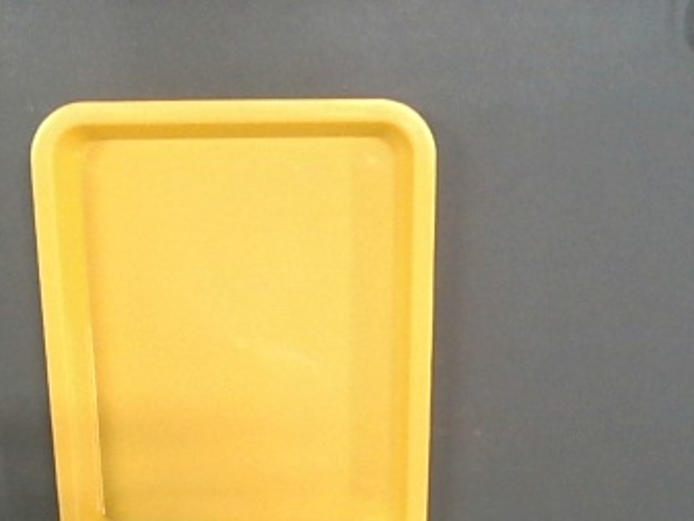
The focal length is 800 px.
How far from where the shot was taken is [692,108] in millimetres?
566

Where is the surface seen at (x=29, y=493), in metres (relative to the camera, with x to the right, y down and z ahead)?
(-0.241, 0.176, 0.575)

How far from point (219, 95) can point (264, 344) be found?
0.17 meters

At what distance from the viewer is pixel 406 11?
0.55 meters

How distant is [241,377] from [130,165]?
168mm

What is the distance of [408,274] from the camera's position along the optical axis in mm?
548

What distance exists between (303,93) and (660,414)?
346 mm

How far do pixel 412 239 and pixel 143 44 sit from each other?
22.4 centimetres

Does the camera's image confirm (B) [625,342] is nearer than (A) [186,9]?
No

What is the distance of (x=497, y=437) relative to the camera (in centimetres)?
58.7

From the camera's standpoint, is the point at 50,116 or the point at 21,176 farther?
the point at 21,176

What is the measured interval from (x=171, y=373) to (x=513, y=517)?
278 millimetres

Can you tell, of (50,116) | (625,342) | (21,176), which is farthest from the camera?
(625,342)

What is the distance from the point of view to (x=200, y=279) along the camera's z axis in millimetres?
559

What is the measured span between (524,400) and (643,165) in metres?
0.18

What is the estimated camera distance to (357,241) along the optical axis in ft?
1.84

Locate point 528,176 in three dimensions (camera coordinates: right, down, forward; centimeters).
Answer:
(12.4, -5.7, 56.5)

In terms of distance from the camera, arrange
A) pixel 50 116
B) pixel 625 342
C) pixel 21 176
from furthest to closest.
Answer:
pixel 625 342 > pixel 21 176 > pixel 50 116

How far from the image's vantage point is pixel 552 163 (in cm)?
56.5

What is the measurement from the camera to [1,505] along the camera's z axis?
0.58 metres

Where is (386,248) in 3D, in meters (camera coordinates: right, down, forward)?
(0.026, -0.008, 0.563)

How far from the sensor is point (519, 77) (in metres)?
0.56
